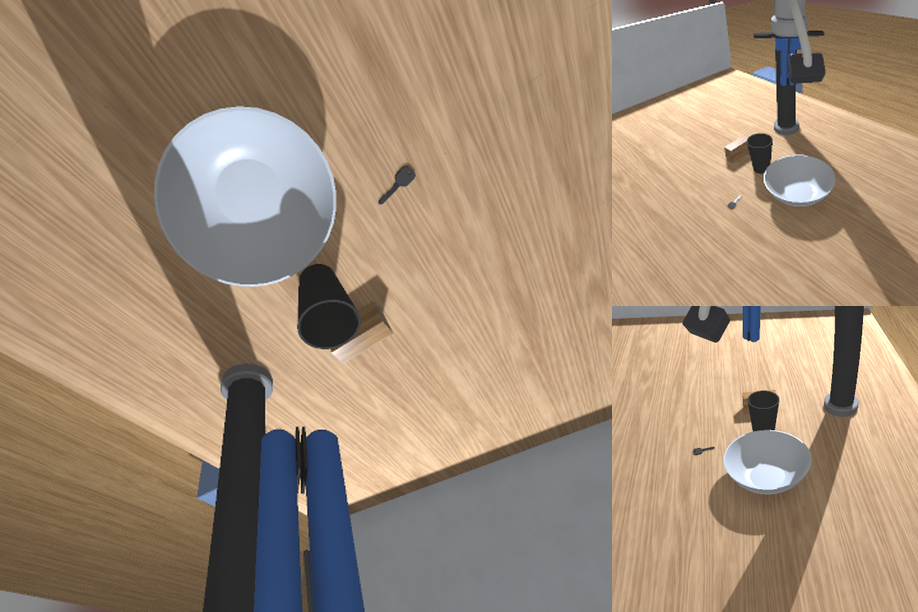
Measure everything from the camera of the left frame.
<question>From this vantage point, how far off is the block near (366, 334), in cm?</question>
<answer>Approx. 46.8 centimeters</answer>
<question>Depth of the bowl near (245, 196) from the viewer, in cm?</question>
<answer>Approx. 38.0 centimeters</answer>
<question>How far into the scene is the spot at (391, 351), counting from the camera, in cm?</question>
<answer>Approx. 56.4 centimeters</answer>
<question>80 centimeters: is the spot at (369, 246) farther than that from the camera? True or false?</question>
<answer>False</answer>
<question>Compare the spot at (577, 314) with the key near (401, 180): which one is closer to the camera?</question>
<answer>The key near (401, 180)</answer>
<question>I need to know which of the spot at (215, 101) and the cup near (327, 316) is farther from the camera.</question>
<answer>The cup near (327, 316)</answer>
